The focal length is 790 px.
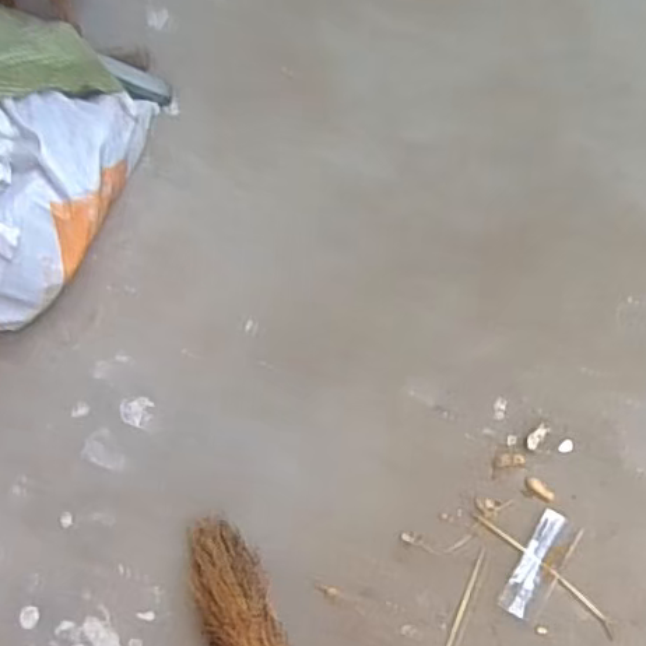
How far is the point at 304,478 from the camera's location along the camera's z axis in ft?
3.231

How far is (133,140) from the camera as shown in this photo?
113.4cm

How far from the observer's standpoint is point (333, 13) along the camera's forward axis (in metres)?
1.174

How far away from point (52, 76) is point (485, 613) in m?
0.853

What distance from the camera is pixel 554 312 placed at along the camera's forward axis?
0.965 m

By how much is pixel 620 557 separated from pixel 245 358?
1.734 ft

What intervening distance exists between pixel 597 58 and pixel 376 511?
61.5 centimetres

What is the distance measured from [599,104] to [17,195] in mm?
727

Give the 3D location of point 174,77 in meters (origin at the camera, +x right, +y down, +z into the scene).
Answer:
(-0.201, -0.327, 1.185)

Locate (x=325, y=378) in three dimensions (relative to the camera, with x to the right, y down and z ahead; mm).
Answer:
(6, 76, 1006)

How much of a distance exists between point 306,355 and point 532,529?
35.4 centimetres

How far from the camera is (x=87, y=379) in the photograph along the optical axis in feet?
3.627

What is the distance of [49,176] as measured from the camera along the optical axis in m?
1.046

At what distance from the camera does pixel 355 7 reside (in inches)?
46.04

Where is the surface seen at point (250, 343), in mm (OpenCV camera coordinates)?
(-91, 34, 1053)

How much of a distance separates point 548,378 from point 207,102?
0.606 metres

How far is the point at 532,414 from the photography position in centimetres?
93.9

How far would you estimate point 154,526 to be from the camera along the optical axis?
103.2cm
